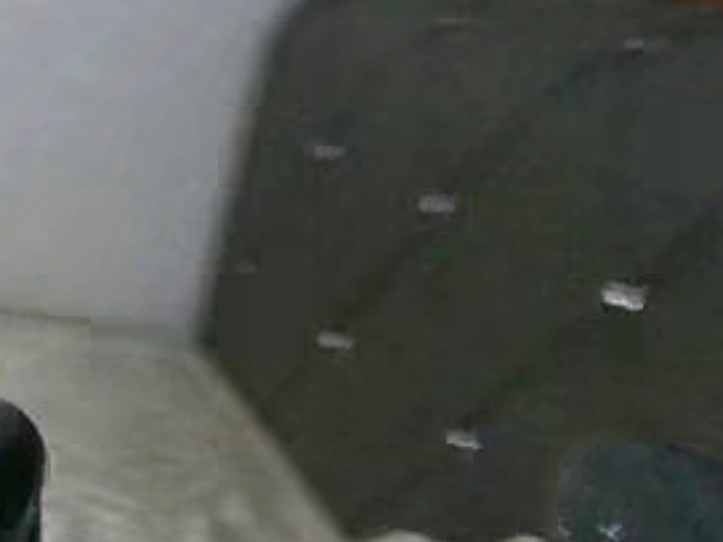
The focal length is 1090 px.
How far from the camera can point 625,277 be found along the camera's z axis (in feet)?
2.56

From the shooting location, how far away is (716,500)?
8.1 centimetres

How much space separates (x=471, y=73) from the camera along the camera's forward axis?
101.2 centimetres

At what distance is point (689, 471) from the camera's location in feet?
0.28

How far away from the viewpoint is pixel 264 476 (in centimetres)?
114.1

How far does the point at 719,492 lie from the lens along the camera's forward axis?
82 millimetres
